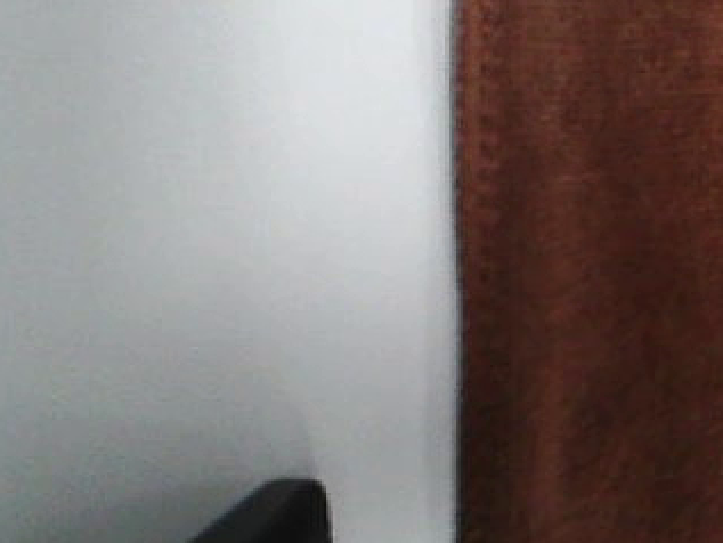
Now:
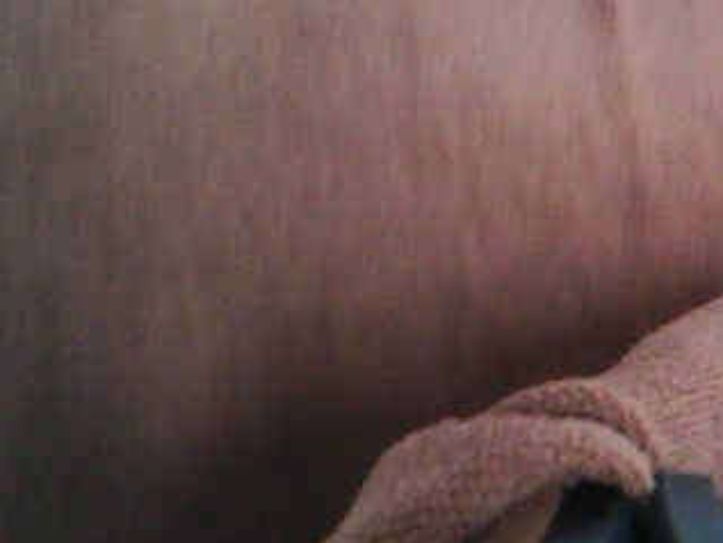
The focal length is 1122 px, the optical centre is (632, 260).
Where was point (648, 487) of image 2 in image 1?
on the gripper
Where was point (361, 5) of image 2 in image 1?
out of view
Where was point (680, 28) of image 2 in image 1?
out of view
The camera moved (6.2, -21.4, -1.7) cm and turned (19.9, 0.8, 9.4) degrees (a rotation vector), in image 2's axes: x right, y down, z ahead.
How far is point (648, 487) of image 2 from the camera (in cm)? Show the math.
Match in image 1: it moves with the camera, so can't triangulate
Depth ≈ 11.2 cm
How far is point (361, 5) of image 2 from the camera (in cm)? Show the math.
Match in image 1: out of view, so can't triangulate
Depth ≈ 26.4 cm
